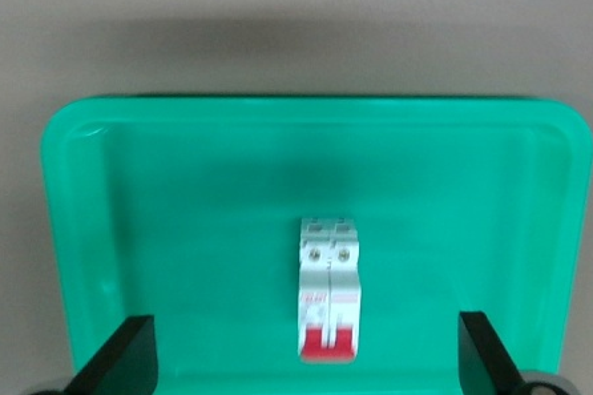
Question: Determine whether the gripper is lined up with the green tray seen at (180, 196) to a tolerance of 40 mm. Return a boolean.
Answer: false

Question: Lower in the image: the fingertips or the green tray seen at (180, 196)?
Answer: the fingertips

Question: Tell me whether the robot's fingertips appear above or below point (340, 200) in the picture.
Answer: below

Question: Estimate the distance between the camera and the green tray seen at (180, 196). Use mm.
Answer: 340 mm

